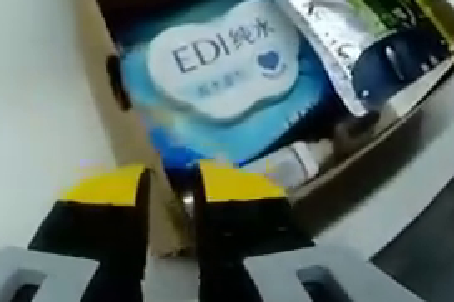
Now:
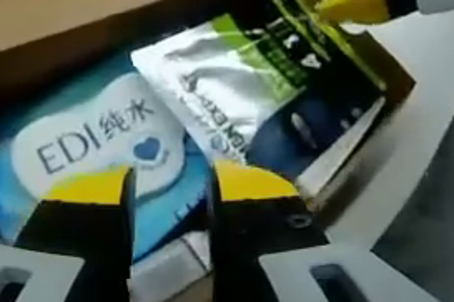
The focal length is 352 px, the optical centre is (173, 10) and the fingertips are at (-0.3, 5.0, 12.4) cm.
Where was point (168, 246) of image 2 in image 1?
[279, 152]
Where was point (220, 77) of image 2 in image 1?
[330, 8]
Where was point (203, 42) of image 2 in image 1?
out of view
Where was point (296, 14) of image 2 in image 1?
out of view
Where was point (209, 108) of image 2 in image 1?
[323, 31]
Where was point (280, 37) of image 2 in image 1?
out of view
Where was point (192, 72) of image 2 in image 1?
[308, 1]
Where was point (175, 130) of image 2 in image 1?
[291, 48]
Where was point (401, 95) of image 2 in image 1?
out of view
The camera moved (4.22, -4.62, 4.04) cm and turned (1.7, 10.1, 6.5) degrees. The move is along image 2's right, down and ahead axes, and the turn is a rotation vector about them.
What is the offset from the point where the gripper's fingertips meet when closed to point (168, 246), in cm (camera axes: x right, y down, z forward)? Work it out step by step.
Match in image 1: (279, 152)
Lens distortion: too large to triangulate
Depth ≈ 16.8 cm
Right of the camera ≈ -0.2 cm
Down from the camera ≈ 13.5 cm
Offset = (right, down, depth) − fingertips = (-0.2, 13.5, 16.8) − (-0.3, 5.0, 12.4) = (0.1, 8.5, 4.4) cm
Between the fingers? no
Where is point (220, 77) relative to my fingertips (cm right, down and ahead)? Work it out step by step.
Match in image 1: (330, 8)
Lens distortion: large, but it mostly cancels out here
Without the rotation = (330, 8) rotated by (-1.7, -10.1, -6.5) degrees = (260, 5)
Shift in y = 5 − 77 = -72 px
Pixels from centre = 5 − 10 = -5 px
Depth = (focal length × move down − pixels from centre × move ahead) ÷ shift = (352 × (-4.62) − (-5) × 4.04) ÷ (-72) = (-1626.24 − (-20.2)) ÷ (-72) = -1606.04 ÷ (-72) = 22.3 cm
Right of the camera = (x − centre x) × depth ÷ focal length = (220 − 173) × 22.3 ÷ 352 = 3.0 cm
Down from the camera = (y − centre y) × depth ÷ focal length = (77 − 10) × 22.3 ÷ 352 = 4.2 cm
Offset = (right, down, depth) − fingertips = (3.0, 4.2, 22.3) − (-0.3, 5.0, 12.4) = (3.3, -0.8, 9.9) cm
Between the fingers? no
